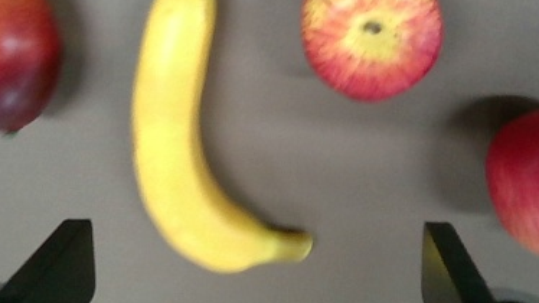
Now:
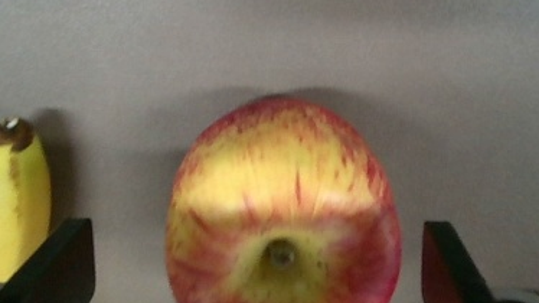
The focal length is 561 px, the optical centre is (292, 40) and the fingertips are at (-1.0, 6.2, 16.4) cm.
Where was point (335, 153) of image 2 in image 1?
out of view
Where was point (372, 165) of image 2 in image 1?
out of view
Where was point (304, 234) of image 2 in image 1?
[389, 14]
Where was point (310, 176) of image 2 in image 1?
out of view
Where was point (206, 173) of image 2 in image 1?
out of view
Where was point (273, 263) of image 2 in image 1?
[368, 34]
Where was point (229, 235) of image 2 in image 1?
[347, 12]
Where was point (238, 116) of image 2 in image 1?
out of view
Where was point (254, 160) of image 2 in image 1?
out of view
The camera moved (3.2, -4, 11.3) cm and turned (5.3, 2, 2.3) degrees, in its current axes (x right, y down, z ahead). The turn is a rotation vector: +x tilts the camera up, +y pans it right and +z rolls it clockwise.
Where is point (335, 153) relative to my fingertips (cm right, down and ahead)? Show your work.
Match in image 1: out of view, so can't triangulate
Depth by eye ≈ 15.1 cm
Right of the camera = (x − centre x) × depth ÷ focal length = (335 − 292) × 15.1 ÷ 561 = 1.2 cm
Down from the camera = (y − centre y) × depth ÷ focal length = (153 − 40) × 15.1 ÷ 561 = 3.0 cm
Offset = (right, down, depth) − fingertips = (1.2, 3.0, 15.1) − (-1.0, 6.2, 16.4) = (2.2, -3.2, -1.3) cm
Would the fingertips close on that exact spot? no
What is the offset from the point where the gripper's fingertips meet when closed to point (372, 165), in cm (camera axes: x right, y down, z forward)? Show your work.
Match in image 1: out of view, so can't triangulate
Depth by eye ≈ 15.9 cm
Right of the camera = (x − centre x) × depth ÷ focal length = (372 − 292) × 15.9 ÷ 561 = 2.3 cm
Down from the camera = (y − centre y) × depth ÷ focal length = (165 − 40) × 15.9 ÷ 561 = 3.5 cm
Offset = (right, down, depth) − fingertips = (2.3, 3.5, 15.9) − (-1.0, 6.2, 16.4) = (3.3, -2.7, -0.5) cm
Would the fingertips close on that exact spot? no
